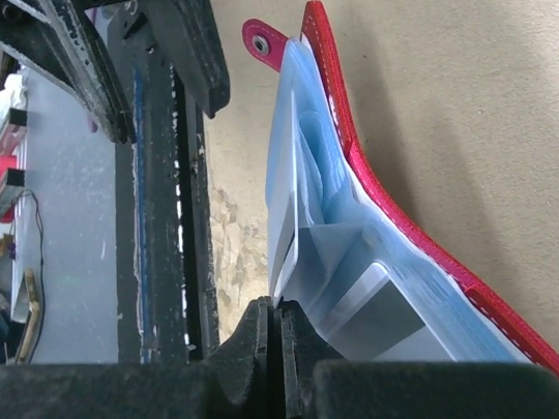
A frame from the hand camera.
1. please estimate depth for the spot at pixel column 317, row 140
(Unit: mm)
120 millimeters
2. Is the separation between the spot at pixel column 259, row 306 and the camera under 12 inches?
Yes
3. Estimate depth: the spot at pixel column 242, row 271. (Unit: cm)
26.6 centimeters
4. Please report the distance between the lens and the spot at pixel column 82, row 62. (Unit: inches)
4.7 inches
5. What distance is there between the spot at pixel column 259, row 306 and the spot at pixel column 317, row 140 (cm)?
5.1 centimeters
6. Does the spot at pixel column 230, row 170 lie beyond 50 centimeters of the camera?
No
